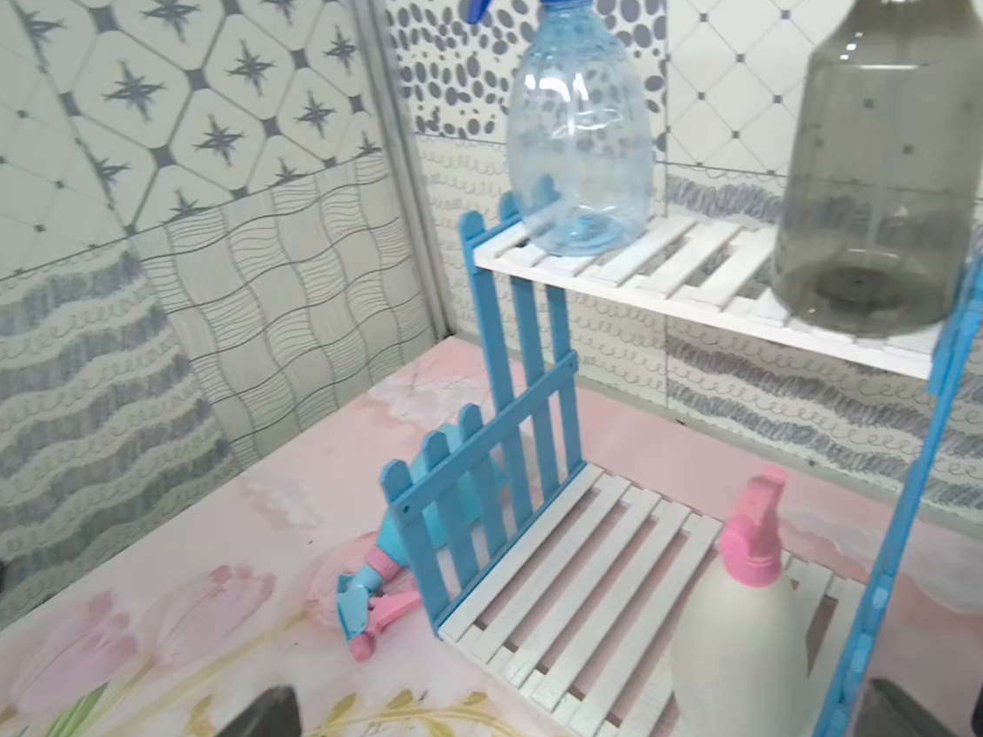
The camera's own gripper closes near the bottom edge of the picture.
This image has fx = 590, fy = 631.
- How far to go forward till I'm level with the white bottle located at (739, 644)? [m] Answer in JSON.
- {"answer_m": 0.169}
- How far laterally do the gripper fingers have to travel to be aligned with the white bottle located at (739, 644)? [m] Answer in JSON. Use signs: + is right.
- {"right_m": 0.092}
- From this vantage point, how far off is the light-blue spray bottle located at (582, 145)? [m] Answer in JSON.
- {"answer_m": 0.323}
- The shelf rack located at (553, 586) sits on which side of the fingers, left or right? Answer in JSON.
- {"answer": "left"}
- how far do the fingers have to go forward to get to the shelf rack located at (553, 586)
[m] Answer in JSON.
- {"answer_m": 0.310}
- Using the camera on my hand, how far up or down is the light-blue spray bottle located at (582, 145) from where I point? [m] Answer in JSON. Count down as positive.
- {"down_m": -0.053}
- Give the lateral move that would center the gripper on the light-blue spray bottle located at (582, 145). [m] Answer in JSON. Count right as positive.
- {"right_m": 0.003}
